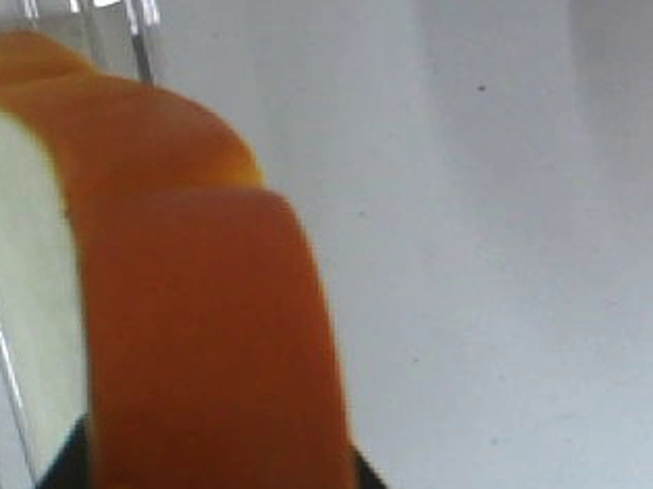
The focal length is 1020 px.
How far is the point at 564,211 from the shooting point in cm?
20.0

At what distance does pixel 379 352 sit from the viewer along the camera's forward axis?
208 millimetres

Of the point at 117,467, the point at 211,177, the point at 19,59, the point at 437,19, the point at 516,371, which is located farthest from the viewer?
the point at 516,371

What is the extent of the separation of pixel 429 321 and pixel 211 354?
0.13 metres

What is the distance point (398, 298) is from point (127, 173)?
0.383 ft

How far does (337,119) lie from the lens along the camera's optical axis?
0.631ft

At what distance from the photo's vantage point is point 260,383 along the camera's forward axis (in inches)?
3.00

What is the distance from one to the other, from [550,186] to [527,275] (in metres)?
0.02

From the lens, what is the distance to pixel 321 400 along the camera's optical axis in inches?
3.03

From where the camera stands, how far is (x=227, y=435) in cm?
7.4

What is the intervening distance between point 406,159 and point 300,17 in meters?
0.03

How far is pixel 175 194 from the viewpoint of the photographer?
8.9 cm

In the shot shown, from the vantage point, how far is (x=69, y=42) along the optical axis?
0.18m

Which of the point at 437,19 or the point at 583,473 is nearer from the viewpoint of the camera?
the point at 437,19

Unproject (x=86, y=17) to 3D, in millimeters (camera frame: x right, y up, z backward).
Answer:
(-44, 41, -182)

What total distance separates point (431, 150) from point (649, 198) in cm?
4.1

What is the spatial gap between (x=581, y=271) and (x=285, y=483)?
0.460 feet

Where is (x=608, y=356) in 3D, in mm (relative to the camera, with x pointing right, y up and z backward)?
(54, -22, -210)

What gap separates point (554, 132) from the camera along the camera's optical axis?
7.68 inches

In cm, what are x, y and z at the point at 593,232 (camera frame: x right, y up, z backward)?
(5.0, 0.2, -20.2)

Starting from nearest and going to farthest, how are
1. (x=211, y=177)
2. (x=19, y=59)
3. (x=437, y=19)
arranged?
(x=211, y=177), (x=19, y=59), (x=437, y=19)

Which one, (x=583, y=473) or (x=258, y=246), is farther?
(x=583, y=473)

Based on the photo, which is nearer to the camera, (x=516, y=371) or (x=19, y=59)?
(x=19, y=59)
